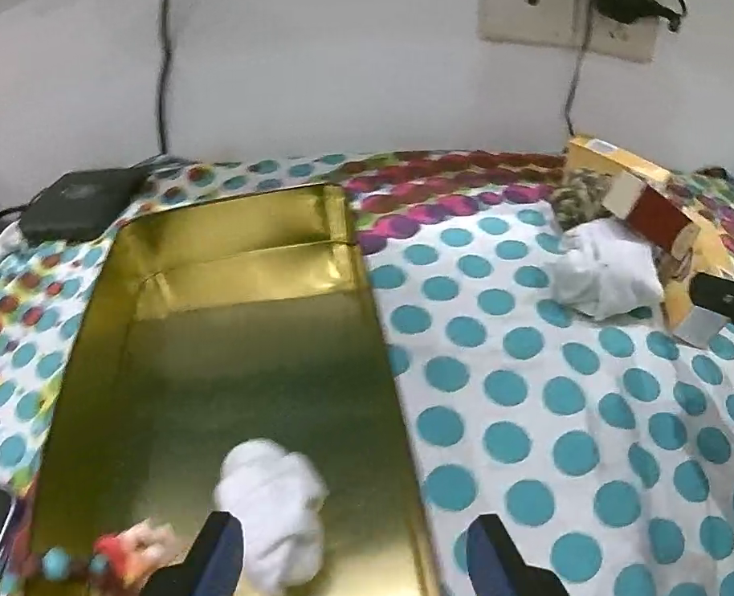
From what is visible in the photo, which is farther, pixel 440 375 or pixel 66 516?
pixel 440 375

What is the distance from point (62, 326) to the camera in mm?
315

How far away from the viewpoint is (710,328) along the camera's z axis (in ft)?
0.847

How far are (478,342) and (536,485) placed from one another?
0.311ft

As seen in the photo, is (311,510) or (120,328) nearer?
(311,510)

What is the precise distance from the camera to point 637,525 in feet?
0.625

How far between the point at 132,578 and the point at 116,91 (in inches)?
17.52

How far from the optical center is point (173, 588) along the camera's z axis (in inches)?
2.96

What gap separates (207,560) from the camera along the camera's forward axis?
0.282ft

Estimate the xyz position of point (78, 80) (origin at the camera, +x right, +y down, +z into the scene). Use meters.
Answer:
(-0.282, -0.234, 0.402)

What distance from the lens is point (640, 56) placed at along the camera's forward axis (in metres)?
0.388

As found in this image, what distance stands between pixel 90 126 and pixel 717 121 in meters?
0.666

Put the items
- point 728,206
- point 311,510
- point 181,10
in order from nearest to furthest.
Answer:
point 311,510, point 181,10, point 728,206

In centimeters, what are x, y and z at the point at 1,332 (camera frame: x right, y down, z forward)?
(-28.6, 1.3, 31.0)

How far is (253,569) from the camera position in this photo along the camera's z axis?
0.477ft

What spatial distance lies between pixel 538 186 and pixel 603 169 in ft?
0.214

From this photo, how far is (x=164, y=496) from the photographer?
213 mm

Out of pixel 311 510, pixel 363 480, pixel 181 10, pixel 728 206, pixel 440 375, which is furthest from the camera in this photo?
pixel 728 206

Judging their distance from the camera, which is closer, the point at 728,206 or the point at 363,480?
the point at 363,480

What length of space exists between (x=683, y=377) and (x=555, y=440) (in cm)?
10.5

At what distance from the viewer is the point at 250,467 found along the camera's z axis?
179 millimetres

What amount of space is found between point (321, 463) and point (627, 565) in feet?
0.511

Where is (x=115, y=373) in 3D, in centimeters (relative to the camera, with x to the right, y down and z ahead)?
(-15.0, 4.0, 26.4)
